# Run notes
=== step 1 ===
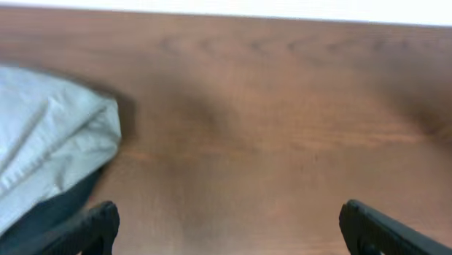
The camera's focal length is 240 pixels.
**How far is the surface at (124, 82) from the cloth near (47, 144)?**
~22.2cm.

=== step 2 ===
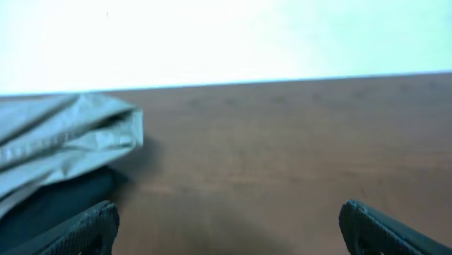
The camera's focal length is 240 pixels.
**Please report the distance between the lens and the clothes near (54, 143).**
~23.6cm.

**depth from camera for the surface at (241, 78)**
~62.1cm.

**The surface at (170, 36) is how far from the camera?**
~55.4cm.

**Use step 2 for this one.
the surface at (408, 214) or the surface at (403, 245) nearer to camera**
The surface at (403, 245).

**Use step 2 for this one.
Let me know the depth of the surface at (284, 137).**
~43.2cm.

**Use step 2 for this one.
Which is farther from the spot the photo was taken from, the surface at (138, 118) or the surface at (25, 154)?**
The surface at (138, 118).

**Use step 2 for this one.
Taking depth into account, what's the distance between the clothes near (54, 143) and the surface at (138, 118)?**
~9.7cm.

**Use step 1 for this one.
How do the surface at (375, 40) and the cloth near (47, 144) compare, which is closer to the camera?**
The cloth near (47, 144).

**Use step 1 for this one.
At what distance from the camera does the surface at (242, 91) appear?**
~48.3cm.

